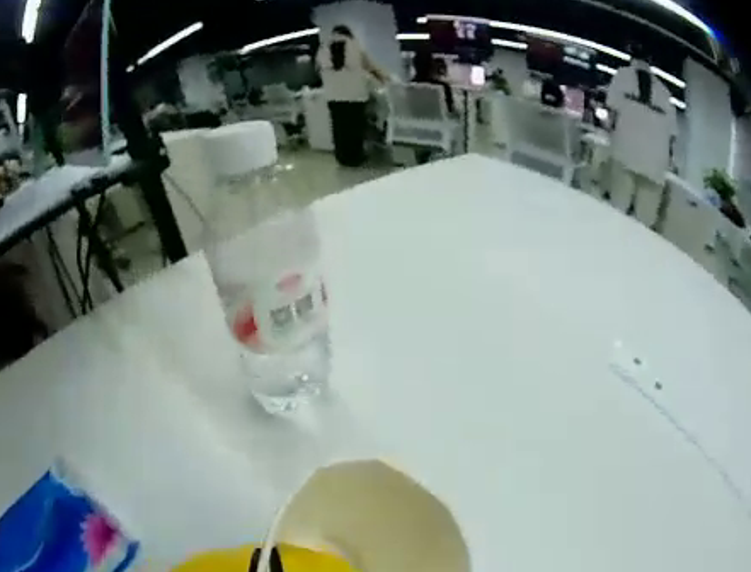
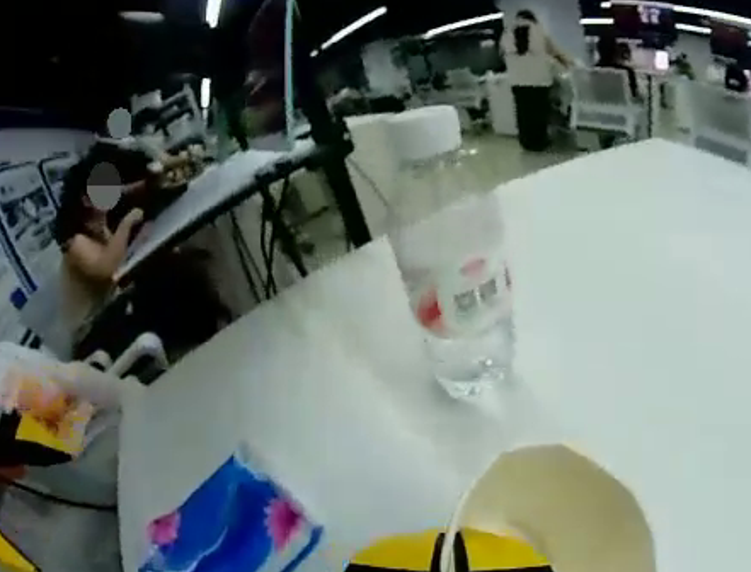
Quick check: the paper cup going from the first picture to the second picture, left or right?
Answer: Right.
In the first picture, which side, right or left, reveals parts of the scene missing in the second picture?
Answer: Right.
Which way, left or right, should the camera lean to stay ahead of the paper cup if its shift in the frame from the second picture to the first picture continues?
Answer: Left.
